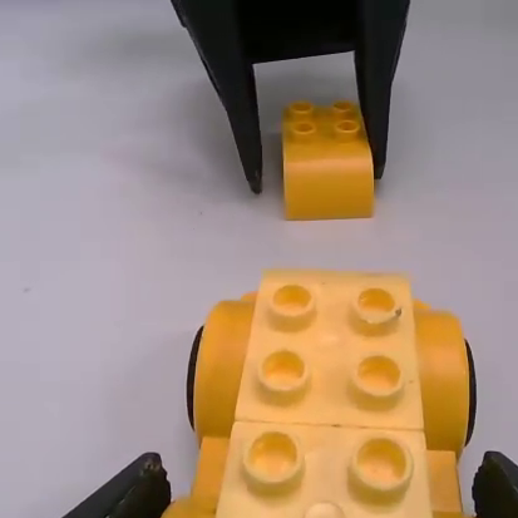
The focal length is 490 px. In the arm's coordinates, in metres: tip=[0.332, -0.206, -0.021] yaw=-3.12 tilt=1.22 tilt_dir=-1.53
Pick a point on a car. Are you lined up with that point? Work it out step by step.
Car: pixel (329, 358)
Going straight down, the gripper lands at: (314, 483)
Offset right in the image ≈ 0.004 m
Offset up in the image ≈ 0.014 m
Image right, in the arm's axes = (cos(yaw), sin(yaw)) = (cos(-3.12), sin(-3.12)) = (-1.000, -0.022)
Image up, in the arm's axes = (-sin(yaw), cos(yaw)) = (0.022, -1.000)
Move = offset right × image right + offset up × image up = 0.004 × (-1.000, -0.022) + 0.014 × (0.022, -1.000) = (-0.004, -0.014) m
New position = tip + move = (0.332, -0.206) + (-0.004, -0.014) = (0.328, -0.220) m
Length of the move = √((-0.004)² + (-0.014)²) = 0.015 m
Lined up (within 0.02 m)? 0.015 < 0.02, so yes
